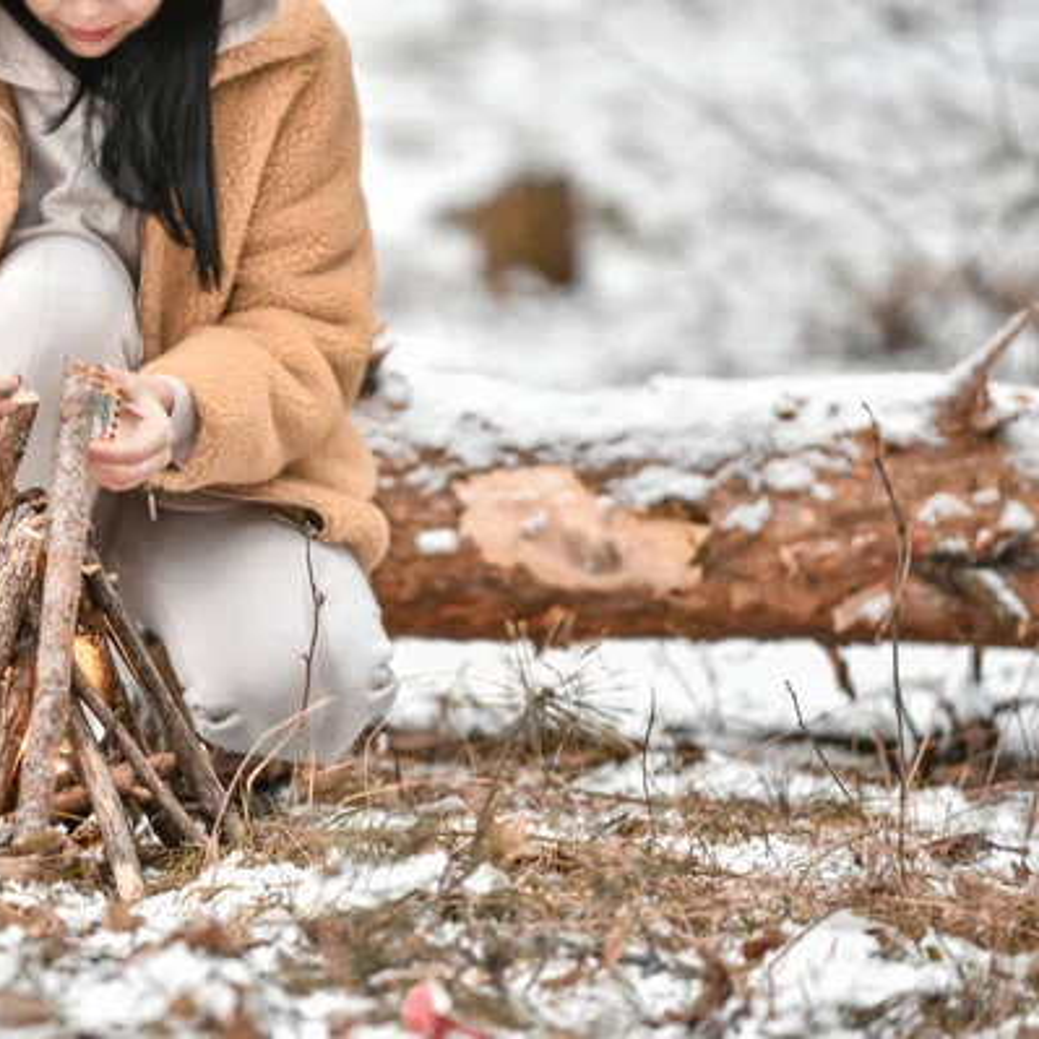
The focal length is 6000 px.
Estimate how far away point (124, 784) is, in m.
4.365
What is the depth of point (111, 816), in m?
4.257
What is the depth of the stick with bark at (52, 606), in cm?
425.4
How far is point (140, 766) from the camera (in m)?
4.302
